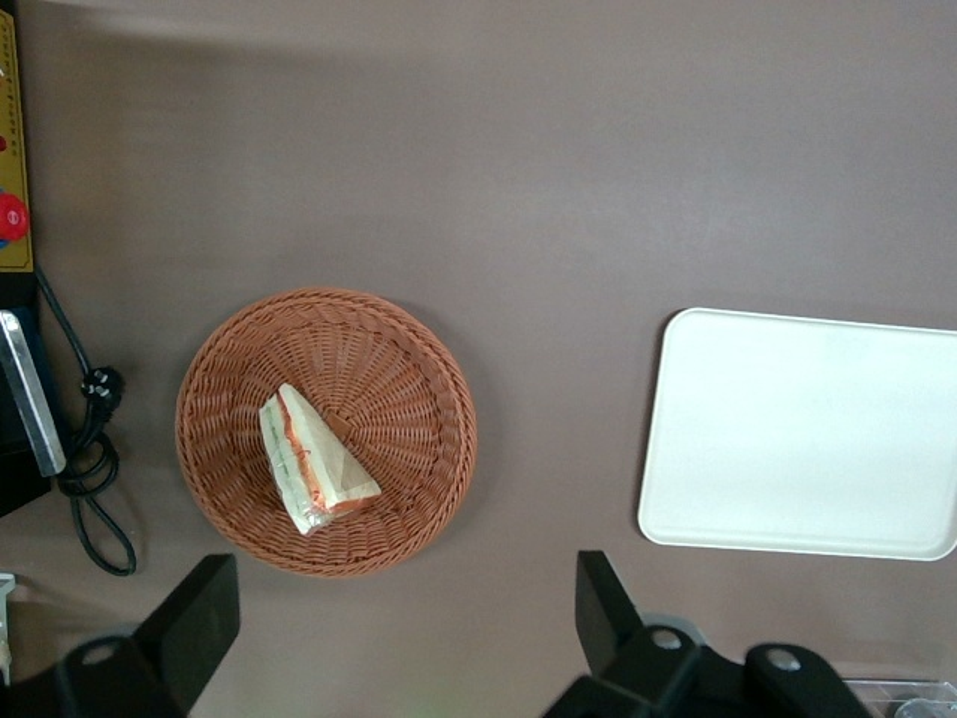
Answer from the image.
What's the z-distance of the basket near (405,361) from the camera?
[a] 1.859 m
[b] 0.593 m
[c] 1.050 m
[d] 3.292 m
b

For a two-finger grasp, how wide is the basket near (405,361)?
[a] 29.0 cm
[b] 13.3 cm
a

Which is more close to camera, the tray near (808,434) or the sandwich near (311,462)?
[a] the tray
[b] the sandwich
b

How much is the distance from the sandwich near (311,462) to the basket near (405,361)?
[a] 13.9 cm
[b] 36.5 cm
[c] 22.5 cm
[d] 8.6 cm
a

